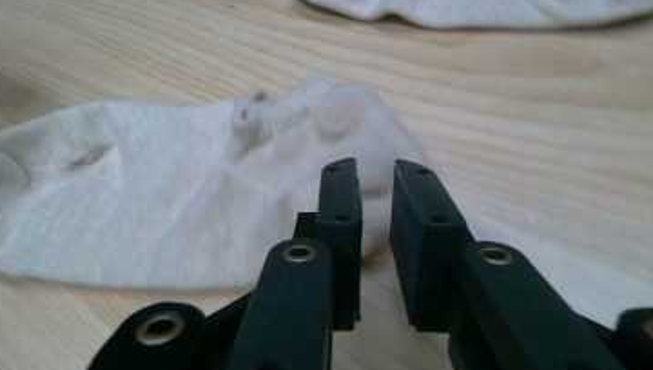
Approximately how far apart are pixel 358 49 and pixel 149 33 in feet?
0.412

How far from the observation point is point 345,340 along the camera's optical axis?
0.113 meters

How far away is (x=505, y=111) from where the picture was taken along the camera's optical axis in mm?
144

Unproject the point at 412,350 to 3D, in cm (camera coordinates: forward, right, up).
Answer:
(10.8, 2.4, -4.6)

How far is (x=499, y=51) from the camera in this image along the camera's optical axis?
161mm

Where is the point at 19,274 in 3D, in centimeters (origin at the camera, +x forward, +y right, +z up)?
(14.6, -11.1, -3.2)

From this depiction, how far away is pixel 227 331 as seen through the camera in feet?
0.209

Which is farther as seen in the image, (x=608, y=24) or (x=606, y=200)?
(x=608, y=24)

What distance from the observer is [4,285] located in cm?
14.8

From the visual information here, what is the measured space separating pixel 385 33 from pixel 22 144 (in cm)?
16.6

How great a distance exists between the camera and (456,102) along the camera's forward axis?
15.1 centimetres

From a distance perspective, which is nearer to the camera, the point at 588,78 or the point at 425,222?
the point at 425,222

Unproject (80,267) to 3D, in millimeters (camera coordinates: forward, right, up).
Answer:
(142, -87, -29)

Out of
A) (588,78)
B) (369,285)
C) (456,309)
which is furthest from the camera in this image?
(588,78)

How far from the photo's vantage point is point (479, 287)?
62 mm

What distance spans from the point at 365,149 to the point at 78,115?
13.0 centimetres

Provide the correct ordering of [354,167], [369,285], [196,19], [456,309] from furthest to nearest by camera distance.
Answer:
1. [196,19]
2. [369,285]
3. [354,167]
4. [456,309]

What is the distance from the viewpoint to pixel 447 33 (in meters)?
0.174

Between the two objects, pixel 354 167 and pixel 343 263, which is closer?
pixel 343 263

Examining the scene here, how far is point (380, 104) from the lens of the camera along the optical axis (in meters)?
0.147

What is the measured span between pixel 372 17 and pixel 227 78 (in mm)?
75

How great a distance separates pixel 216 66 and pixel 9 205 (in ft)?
0.344
